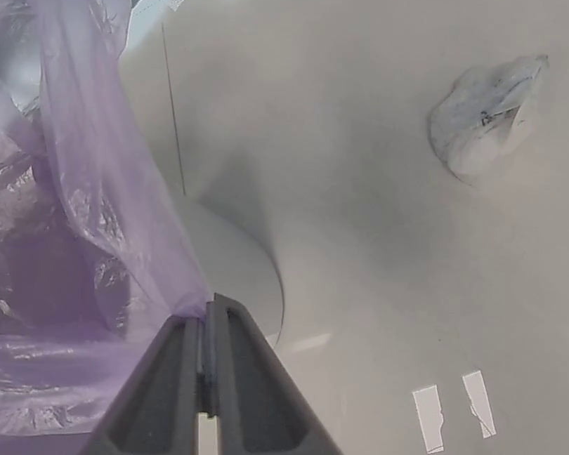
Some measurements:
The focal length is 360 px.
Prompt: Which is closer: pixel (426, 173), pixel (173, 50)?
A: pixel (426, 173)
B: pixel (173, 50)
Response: A

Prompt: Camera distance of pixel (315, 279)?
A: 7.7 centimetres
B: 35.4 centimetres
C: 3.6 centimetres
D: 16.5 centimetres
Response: B

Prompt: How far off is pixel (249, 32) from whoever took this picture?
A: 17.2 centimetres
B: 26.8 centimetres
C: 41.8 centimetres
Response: C

